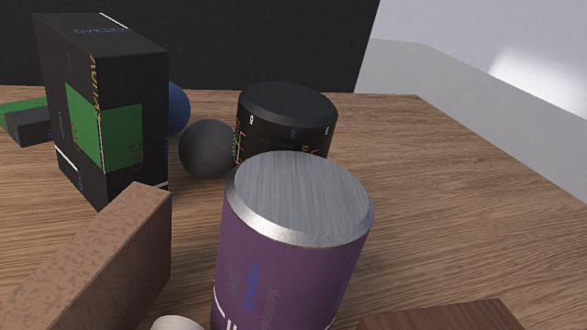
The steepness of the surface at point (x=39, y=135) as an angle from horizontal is 90 deg.
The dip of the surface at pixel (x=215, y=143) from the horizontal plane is 48 deg.
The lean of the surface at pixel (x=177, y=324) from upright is 89 deg.
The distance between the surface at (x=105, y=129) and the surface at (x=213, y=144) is 10 centimetres.
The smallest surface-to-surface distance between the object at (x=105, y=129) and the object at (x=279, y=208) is 10 centimetres.
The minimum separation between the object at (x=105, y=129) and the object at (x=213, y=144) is 3 centimetres.
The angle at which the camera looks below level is 31 deg.
